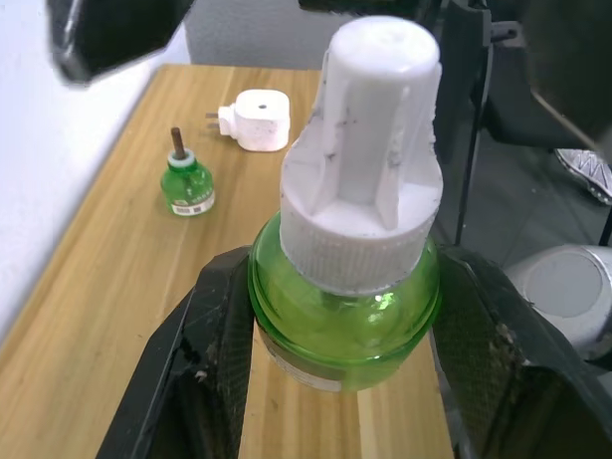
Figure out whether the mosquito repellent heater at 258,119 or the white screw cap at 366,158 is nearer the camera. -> the white screw cap
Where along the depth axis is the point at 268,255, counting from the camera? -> 8.0 centimetres
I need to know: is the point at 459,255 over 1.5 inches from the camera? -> yes
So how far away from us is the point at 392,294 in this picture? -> 7.4 centimetres
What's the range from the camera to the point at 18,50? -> 26.2 centimetres
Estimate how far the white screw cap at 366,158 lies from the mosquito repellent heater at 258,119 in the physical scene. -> 34.9 centimetres
